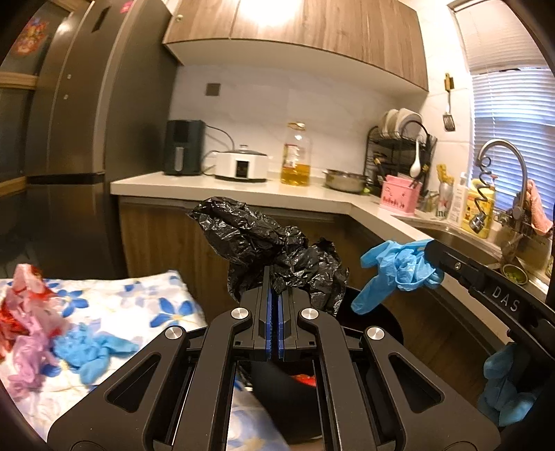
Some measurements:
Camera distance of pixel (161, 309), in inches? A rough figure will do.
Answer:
approx. 13in
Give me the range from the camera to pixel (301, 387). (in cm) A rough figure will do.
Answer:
approx. 17cm
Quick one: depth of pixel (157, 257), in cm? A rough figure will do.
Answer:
approx. 80cm
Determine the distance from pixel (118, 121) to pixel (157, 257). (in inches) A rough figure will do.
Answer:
approx. 24in
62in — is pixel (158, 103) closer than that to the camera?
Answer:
yes
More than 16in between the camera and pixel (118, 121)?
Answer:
yes
